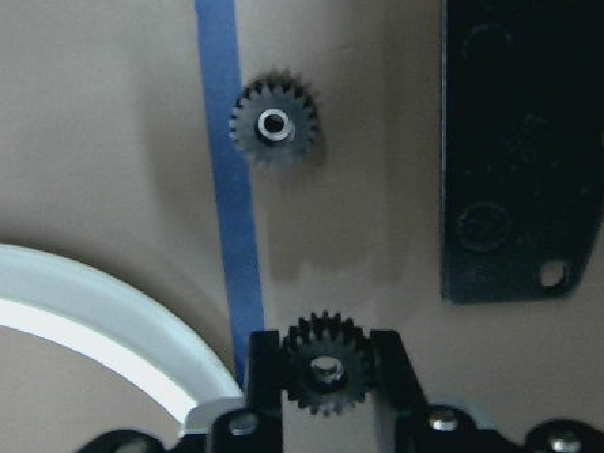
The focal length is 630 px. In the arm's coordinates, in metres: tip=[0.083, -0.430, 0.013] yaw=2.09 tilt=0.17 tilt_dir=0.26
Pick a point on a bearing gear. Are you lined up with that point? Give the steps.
Bearing gear: pixel (325, 377)
Where the gripper would land: (323, 370)
Error right in the picture: about 0.000 m
Error up in the picture: about 0.009 m
Picture right, in the arm's axes = (cos(yaw), sin(yaw)) = (cos(2.09), sin(2.09)) = (-0.496, 0.868)
Picture up, in the arm's axes = (-sin(yaw), cos(yaw)) = (-0.868, -0.496)
Move = error right * picture right + error up * picture up = 0.000 * (-0.496, 0.868) + 0.009 * (-0.868, -0.496) = (-0.008, -0.004) m
Goal = tip + move = (0.083, -0.430) + (-0.008, -0.004) = (0.075, -0.434) m
Distance to move = sqrt((-0.008)^2 + (-0.004)^2) = 0.009 m
Lined up (within 0.02 m)? 0.009 < 0.02, so yes
